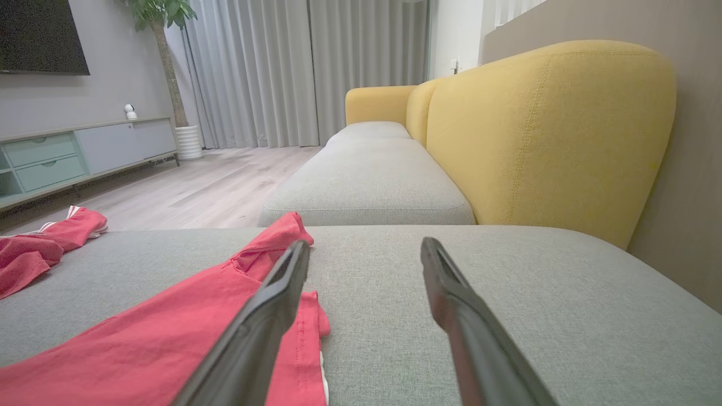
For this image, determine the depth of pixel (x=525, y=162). 1.8 ft
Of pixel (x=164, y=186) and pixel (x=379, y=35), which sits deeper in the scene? Pixel (x=379, y=35)
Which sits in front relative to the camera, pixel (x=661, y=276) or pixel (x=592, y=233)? Pixel (x=661, y=276)
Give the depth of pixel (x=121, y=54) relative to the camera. 8.4 ft
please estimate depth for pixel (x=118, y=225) 4.9 ft
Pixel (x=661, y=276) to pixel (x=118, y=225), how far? 6.9 ft
